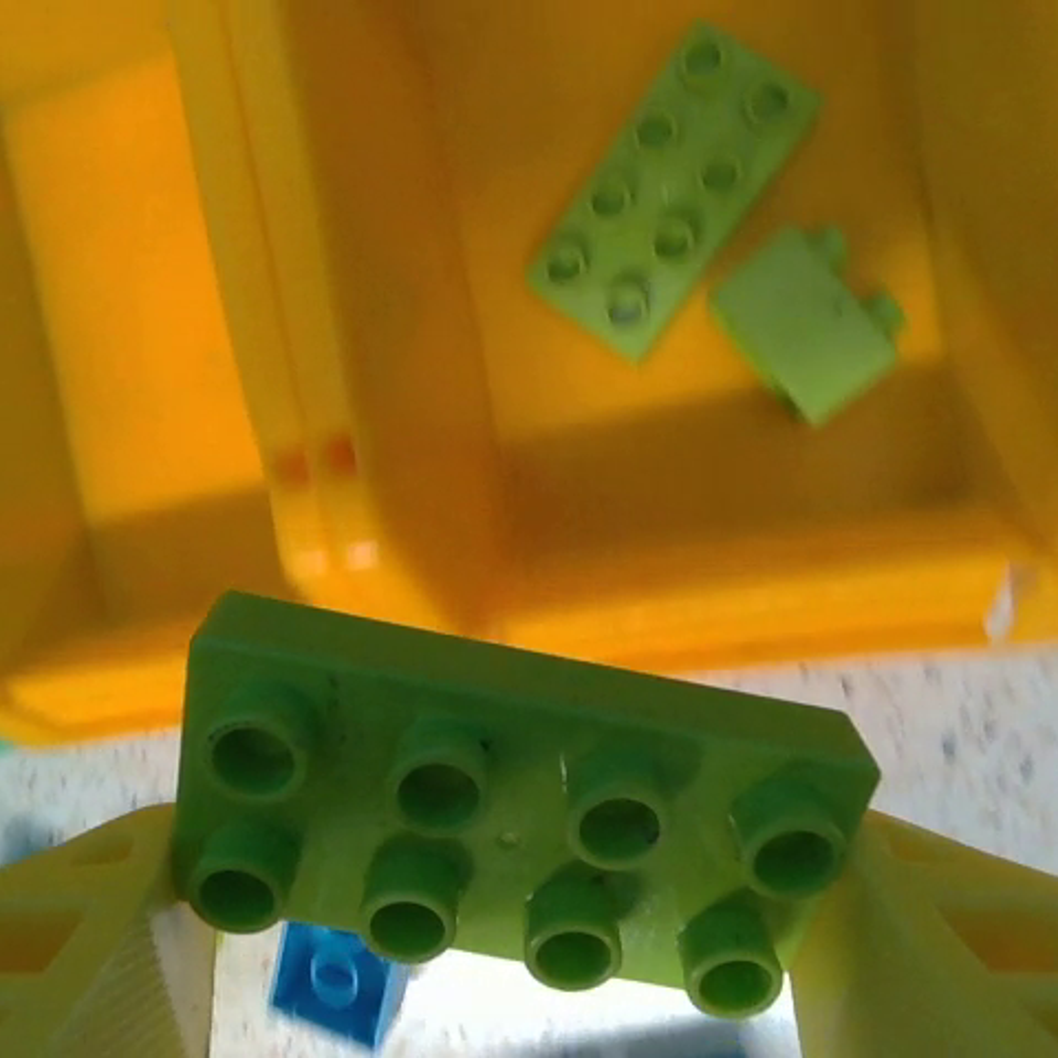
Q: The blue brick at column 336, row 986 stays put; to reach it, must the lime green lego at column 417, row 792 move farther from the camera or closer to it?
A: farther
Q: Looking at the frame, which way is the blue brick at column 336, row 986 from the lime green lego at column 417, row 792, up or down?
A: down
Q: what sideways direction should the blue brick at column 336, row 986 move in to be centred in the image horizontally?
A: right
